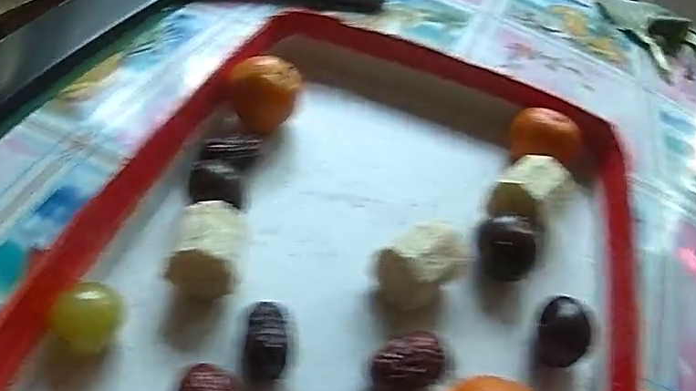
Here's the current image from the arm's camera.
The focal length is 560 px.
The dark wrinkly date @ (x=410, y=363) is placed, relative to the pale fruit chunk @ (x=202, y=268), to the right in this shot.
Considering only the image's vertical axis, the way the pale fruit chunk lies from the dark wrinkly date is up.
